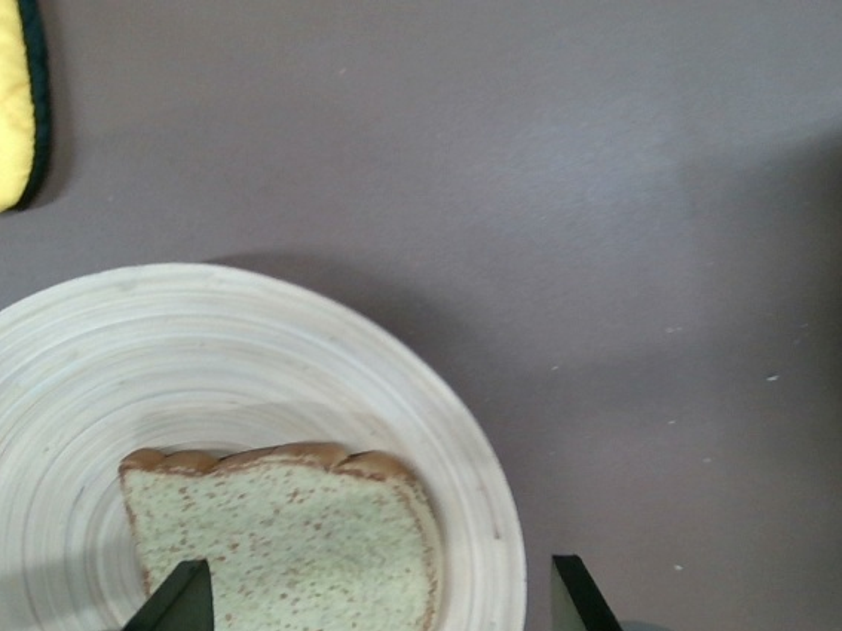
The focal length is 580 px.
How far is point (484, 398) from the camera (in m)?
0.288
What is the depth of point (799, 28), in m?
0.261
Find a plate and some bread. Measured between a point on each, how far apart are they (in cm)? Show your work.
Plate: at (162, 340), depth ≈ 25.2 cm
Bread: at (282, 557), depth ≈ 27.1 cm
Difference in the image plane ≈ 11.3 cm
Depth difference = 27.1 − 25.2 = 1.9 cm
Total distance = √(difference in the image plane² + depth difference²) = √(11.3² + 1.9²) = 11.5 cm
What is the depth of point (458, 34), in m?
0.260
